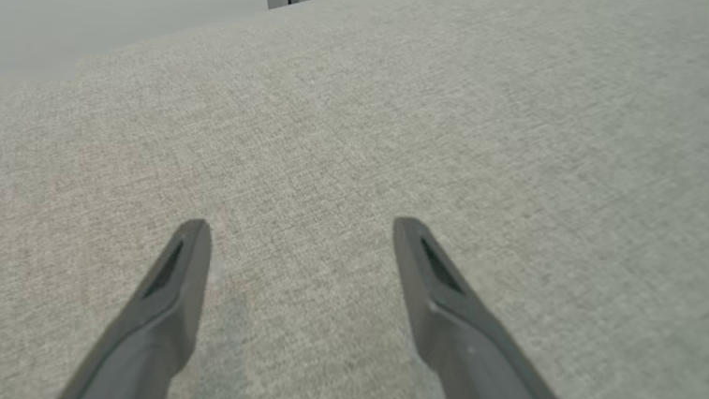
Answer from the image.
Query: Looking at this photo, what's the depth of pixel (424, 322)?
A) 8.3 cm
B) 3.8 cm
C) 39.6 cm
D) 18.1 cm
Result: A
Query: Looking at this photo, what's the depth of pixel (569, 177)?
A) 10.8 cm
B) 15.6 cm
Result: B
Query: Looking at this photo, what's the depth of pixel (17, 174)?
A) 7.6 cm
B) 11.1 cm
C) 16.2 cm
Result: C
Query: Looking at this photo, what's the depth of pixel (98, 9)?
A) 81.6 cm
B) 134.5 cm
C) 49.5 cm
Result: C
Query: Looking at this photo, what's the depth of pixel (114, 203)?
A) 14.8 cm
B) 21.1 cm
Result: A
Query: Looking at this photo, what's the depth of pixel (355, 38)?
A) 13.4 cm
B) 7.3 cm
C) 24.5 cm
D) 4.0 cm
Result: C
